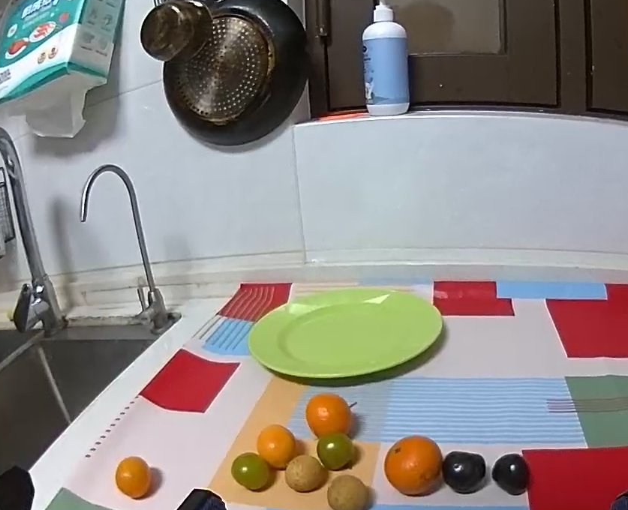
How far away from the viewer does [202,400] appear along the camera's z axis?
43.7cm

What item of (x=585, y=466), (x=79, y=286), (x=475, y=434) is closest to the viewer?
(x=585, y=466)

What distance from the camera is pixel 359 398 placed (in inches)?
15.87

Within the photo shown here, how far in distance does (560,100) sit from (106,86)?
700 mm

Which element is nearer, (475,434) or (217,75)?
(475,434)

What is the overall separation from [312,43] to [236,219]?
0.28 m

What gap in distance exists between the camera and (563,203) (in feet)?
1.81

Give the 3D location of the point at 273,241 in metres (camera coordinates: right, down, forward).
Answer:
(-0.061, -0.022, 0.690)

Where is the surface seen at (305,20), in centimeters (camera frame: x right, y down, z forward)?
(-3.0, -35.3, 63.4)

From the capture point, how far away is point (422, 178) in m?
0.60

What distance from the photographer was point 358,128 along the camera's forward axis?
1.986ft

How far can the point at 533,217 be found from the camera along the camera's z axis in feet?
1.87

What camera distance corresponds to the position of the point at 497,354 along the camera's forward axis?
1.453 ft

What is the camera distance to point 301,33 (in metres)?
0.57

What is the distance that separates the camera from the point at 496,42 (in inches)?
23.32

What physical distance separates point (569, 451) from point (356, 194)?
43.6 centimetres

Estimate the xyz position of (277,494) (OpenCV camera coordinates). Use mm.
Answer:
(-33, 168, 301)

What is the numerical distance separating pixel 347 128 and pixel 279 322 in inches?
10.62

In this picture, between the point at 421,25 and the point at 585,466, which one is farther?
the point at 421,25

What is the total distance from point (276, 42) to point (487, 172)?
1.063 ft

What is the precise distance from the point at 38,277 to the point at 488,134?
75.9cm

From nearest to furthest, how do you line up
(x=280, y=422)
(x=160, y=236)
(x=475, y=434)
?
(x=475, y=434)
(x=280, y=422)
(x=160, y=236)
